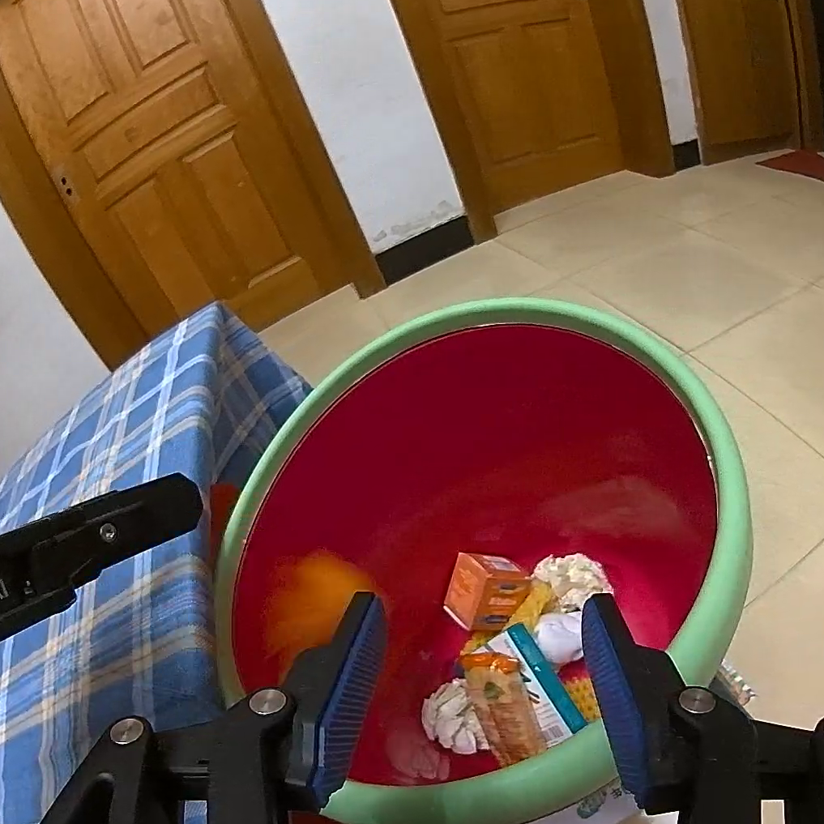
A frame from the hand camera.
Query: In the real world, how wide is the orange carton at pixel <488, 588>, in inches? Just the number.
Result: 2.2
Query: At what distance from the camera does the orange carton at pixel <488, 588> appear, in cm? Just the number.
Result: 35.9
